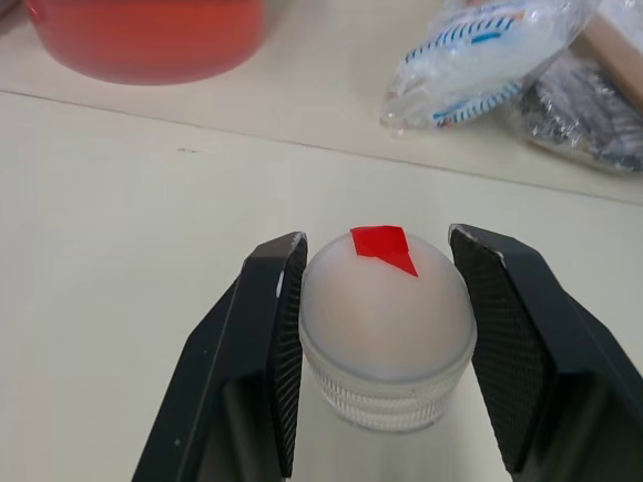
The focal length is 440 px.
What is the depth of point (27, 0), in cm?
24.7
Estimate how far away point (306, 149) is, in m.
0.269
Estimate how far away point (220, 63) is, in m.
0.296
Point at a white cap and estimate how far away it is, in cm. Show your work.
Location: (387, 335)
Endpoints: (300, 332), (476, 332)
Apparent size = 476 − 300 = 176 px
Physical size ≈ 3.2 cm
Depth = focal length × physical size ÷ apparent size = 440 × 3.2 ÷ 176 = 8.0 cm
